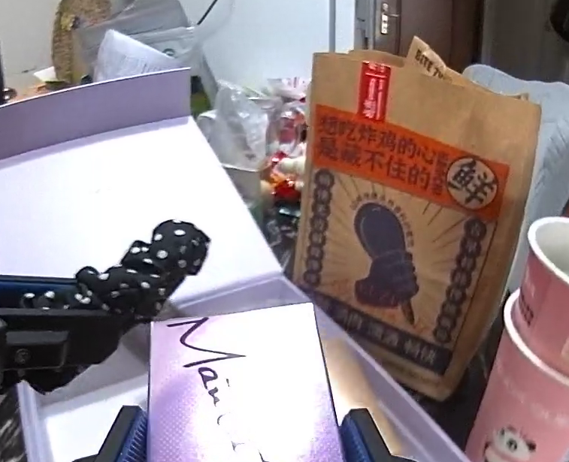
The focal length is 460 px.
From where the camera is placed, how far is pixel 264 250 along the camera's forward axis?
391mm

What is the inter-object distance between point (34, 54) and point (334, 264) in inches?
30.05

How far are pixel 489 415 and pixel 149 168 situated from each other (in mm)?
352

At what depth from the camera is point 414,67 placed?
31.2 centimetres

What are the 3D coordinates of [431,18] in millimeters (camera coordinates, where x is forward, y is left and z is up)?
(3431, -1232, 1789)

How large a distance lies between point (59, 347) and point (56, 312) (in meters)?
0.01

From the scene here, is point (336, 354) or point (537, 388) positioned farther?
point (336, 354)

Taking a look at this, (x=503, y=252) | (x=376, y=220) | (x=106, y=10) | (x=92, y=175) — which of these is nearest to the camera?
(x=503, y=252)

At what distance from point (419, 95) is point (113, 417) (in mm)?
307

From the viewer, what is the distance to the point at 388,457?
0.09 metres

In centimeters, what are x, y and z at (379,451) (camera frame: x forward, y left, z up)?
(9.3, -2.2, -4.8)

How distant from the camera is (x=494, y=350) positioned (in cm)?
38.8

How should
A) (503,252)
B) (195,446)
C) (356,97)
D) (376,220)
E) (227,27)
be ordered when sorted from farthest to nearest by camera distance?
(227,27)
(376,220)
(356,97)
(503,252)
(195,446)

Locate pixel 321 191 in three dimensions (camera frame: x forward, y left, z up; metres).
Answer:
(0.339, -0.027, 0.029)

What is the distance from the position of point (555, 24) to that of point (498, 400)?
7.280ft

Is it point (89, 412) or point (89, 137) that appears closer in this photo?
point (89, 412)

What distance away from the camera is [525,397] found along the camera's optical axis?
0.20m

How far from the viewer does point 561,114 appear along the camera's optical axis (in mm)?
508

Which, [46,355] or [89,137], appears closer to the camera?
[46,355]

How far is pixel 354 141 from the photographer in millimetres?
309

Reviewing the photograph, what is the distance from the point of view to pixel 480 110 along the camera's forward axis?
0.24 metres

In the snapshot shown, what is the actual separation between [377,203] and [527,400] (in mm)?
167

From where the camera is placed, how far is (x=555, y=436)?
192 millimetres
